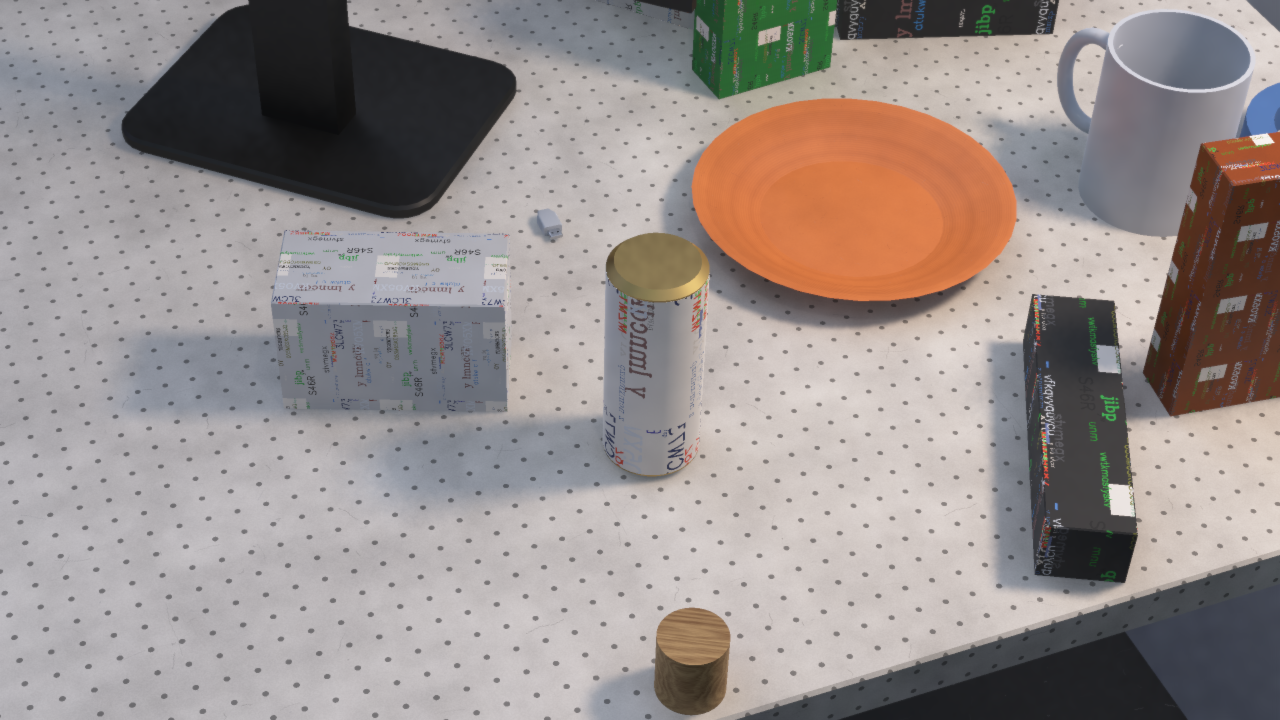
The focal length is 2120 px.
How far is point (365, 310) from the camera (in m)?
1.131
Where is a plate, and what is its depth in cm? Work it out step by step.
Position in the image: (854, 199)
Edge pixels: (692, 183), (1016, 215)
Size in pixels = sqrt((1016 - 692)^2 + (215 - 183)^2) = 326 px
True size: about 19.9 cm
Distance from the camera = focal length * true size / size in pixels = 2120 * 19.9 / 326 = 129.4 cm
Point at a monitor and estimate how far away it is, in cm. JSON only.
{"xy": [325, 107], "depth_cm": 134.0}
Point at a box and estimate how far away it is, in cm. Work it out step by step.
Position in the image: (393, 320)
Edge pixels: (273, 319), (510, 322)
Size in pixels = sqrt((510 - 273)^2 + (322 - 319)^2) = 237 px
True size: about 12.7 cm
Distance from the camera = focal length * true size / size in pixels = 2120 * 12.7 / 237 = 113.6 cm
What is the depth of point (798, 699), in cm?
104.3
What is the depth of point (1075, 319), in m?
1.195
